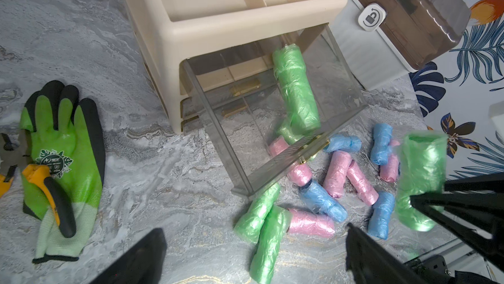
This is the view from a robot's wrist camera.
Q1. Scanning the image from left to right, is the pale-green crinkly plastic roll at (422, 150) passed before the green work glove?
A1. no

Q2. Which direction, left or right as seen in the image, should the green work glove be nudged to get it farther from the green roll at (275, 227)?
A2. left

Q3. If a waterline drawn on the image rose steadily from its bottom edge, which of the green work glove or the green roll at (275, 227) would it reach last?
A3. the green work glove

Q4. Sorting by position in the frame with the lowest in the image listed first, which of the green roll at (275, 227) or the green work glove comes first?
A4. the green roll

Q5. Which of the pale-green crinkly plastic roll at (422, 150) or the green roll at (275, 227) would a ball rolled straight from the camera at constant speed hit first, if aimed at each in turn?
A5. the pale-green crinkly plastic roll

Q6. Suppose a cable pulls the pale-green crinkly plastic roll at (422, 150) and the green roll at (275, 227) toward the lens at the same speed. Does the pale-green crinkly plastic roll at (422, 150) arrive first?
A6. yes

